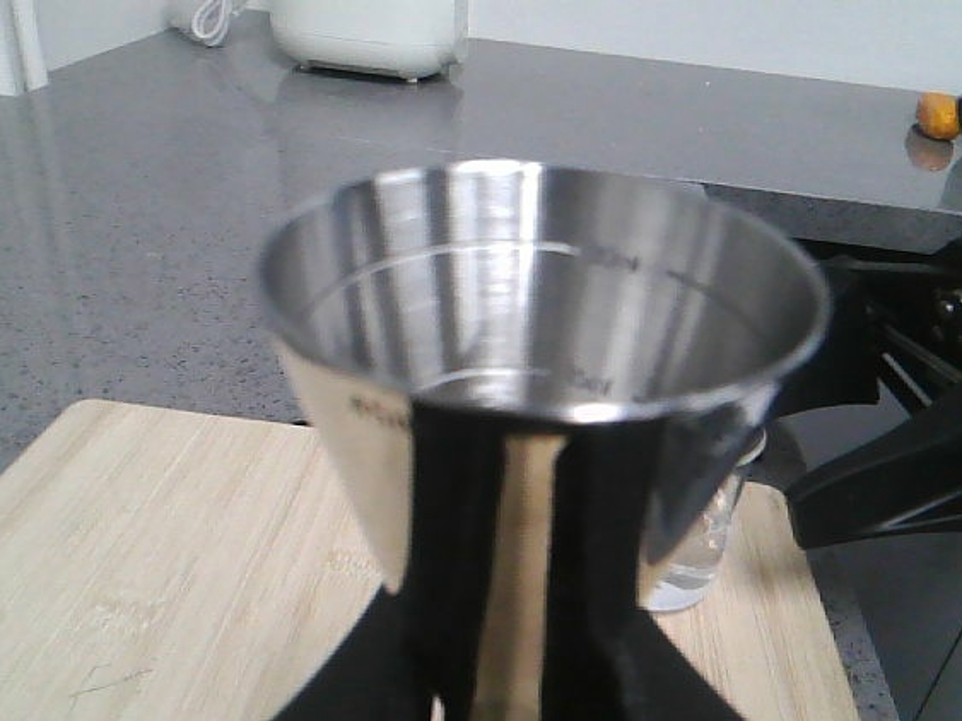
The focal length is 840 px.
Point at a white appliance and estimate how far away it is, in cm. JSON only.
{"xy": [369, 29], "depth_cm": 89.7}
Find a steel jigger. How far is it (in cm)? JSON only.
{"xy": [540, 342], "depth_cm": 10.1}
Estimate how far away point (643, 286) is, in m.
0.095
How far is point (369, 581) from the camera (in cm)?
26.1
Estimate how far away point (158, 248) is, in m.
0.501
